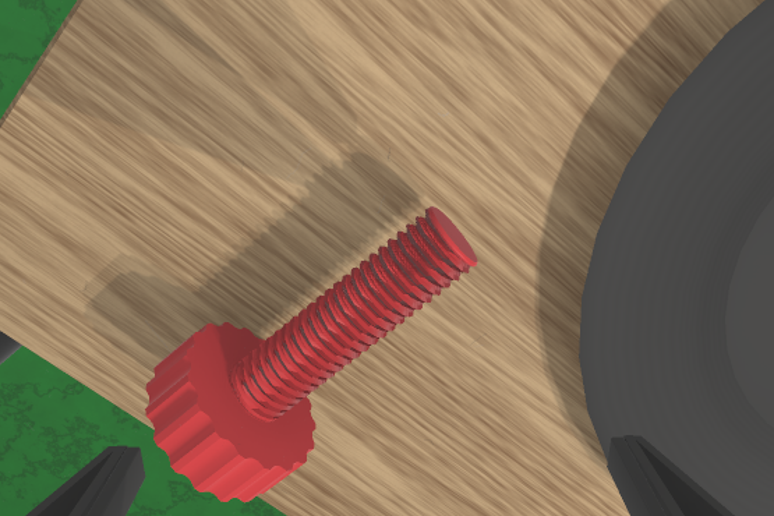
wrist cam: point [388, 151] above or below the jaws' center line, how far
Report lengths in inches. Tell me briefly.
Offset is 1.4 in up.

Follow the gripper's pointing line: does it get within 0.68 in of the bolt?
No.

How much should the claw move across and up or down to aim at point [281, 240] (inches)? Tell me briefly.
Shift it 1.2 in left and 0.3 in up.

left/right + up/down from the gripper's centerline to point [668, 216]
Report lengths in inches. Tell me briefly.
Just 3.1 in right and 0.8 in up.

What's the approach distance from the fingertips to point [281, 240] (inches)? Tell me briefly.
Roughly 3.3 in.

